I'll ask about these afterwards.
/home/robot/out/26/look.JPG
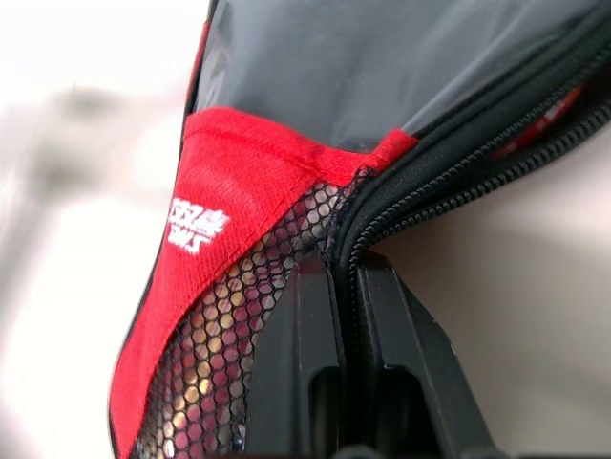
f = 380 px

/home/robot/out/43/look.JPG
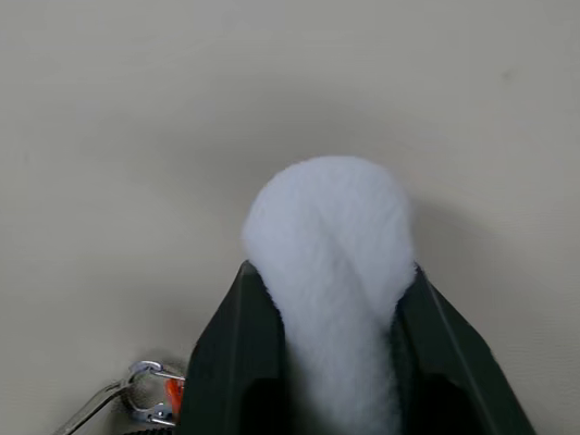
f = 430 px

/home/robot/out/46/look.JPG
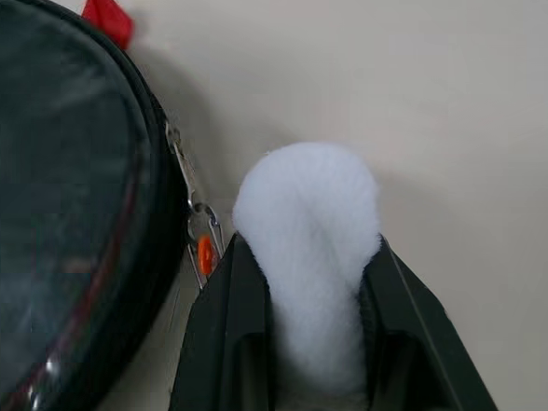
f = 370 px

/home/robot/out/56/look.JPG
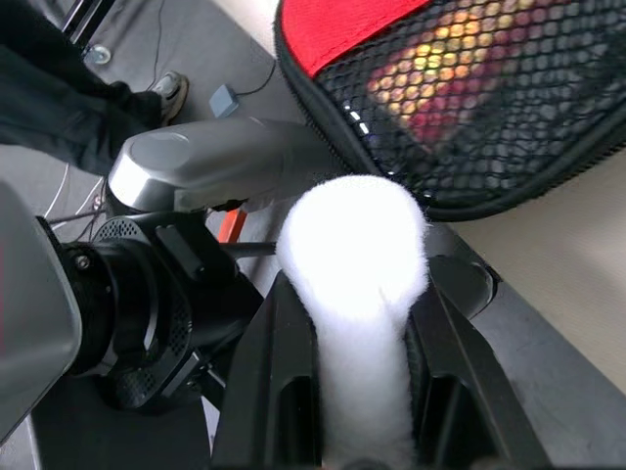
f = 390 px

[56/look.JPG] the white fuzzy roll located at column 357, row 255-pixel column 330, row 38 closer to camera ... The white fuzzy roll located at column 357, row 255.
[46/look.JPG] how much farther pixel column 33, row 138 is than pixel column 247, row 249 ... 4.8cm.
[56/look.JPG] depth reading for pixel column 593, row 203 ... 12.7cm.
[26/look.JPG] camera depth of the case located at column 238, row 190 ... 10.8cm.
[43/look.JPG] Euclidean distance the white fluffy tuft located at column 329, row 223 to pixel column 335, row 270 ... 0.8cm.
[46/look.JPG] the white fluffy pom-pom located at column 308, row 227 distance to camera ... 6.7cm.
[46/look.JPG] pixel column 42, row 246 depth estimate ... 10.9cm.
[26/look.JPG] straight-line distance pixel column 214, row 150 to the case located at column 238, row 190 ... 1.9cm.
